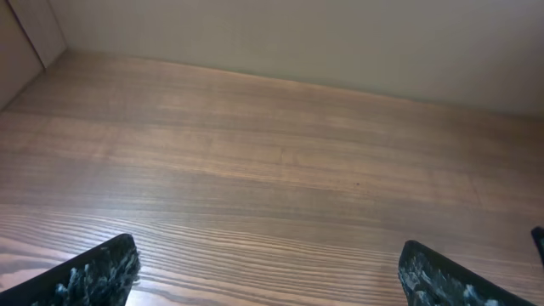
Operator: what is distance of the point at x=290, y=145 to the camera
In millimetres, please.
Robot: approx. 664 millimetres
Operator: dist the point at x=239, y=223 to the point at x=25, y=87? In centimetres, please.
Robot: approx. 63.1 centimetres
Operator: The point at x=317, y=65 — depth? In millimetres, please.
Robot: approx. 812 millimetres
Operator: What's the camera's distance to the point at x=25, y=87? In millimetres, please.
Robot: approx. 663 millimetres
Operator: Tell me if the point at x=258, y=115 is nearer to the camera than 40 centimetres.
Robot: nope
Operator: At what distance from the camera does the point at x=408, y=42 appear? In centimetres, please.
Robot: approx. 74.6 centimetres
